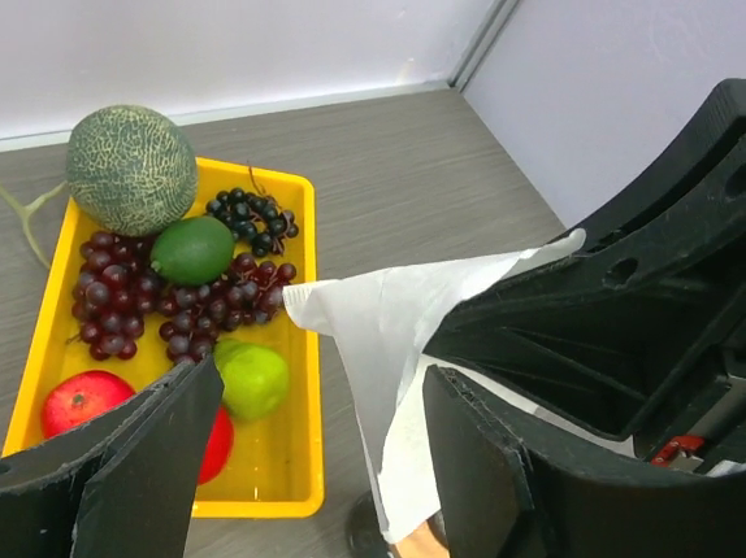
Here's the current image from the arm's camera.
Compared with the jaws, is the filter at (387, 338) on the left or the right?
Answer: right
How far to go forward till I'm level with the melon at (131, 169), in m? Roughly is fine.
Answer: Still 0.29 metres.
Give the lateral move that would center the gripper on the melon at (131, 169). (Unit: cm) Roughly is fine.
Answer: It's 16 centimetres to the left.
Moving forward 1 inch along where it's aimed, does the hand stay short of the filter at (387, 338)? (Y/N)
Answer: N
